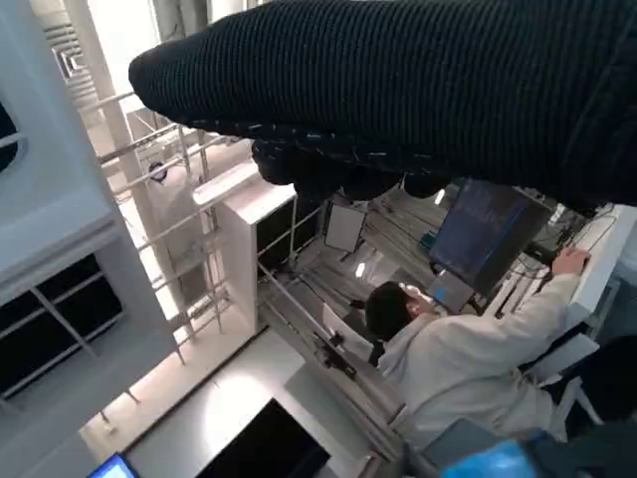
Check: the seated person @ (449, 358) nearer than 600 mm to camera? Format: JSON
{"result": false}
Where along the depth axis is pixel (284, 98), counting from the camera in mm? Format: JSON
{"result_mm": 72}
Tell me if pixel (256, 52) is nearer to the camera than 100 mm. Format: JSON
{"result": true}
